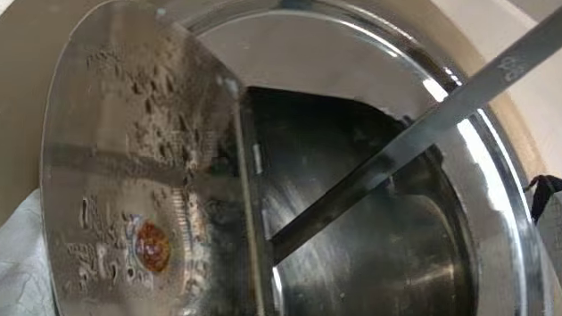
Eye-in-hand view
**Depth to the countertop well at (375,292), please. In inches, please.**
8.8 inches

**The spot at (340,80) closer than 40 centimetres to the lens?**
Yes

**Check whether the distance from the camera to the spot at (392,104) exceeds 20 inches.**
No

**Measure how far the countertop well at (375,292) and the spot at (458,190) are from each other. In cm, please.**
7.7 centimetres

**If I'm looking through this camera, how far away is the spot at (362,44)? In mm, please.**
265 millimetres

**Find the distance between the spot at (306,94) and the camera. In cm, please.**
23.6 centimetres

